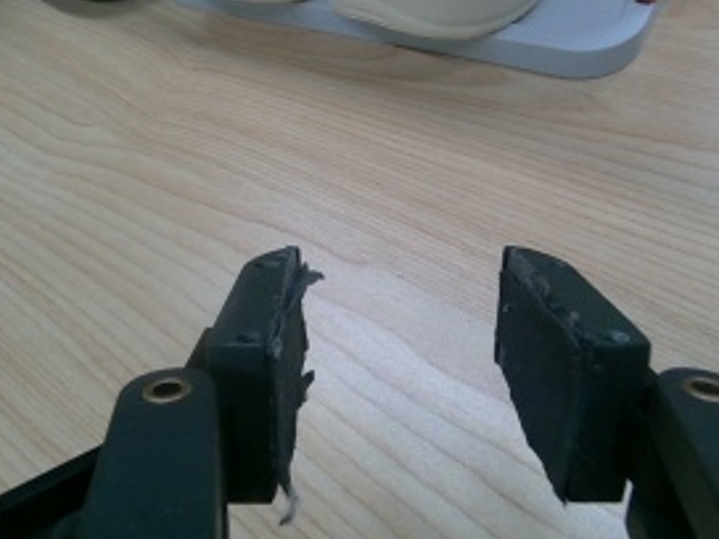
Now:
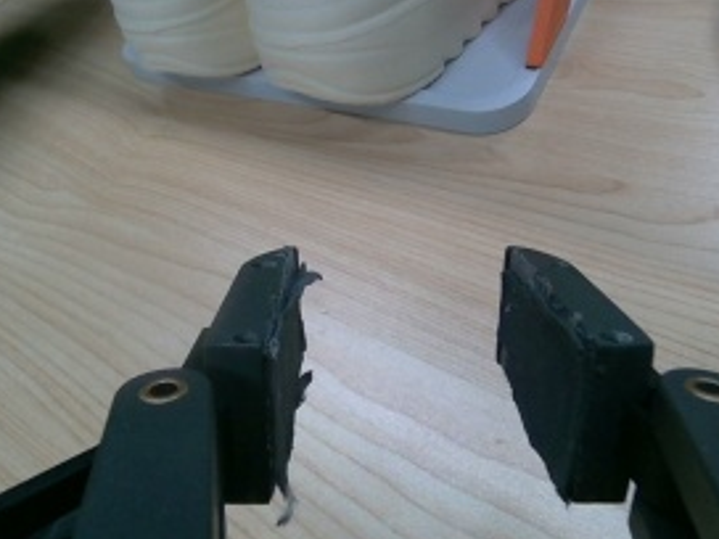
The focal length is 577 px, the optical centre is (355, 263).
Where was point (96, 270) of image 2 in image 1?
[136, 217]
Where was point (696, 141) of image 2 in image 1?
out of view
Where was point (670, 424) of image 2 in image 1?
on the gripper
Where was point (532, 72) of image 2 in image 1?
[645, 7]
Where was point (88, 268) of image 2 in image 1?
[127, 214]
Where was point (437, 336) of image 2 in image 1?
hidden
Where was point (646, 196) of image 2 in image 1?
out of view
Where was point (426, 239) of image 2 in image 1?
[517, 197]
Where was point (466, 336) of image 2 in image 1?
hidden
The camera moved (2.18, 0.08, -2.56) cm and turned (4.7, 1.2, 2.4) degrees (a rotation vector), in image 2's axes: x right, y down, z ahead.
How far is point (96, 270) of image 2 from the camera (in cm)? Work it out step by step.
Match in image 1: (136, 217)
Lens distortion: small
With the camera's turn undone = (136, 217) rotated by (-4.7, -1.2, -2.4) degrees = (122, 274)
Parallax in x = 122 - 96 = 26 px
Pixels from centre = 122 - 355 = -233 px
Depth = (focal length × move right - pixels from centre × move ahead) / parallax = (577 × 2.18 - (-233) × (-2.56)) / 26 = (1257.86 - 596.48) / 26 = 661.38 / 26 = 25.4 cm
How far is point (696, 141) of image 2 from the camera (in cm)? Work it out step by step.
Match in image 1: out of view, so can't triangulate
Estimated depth ≈ 21.5 cm
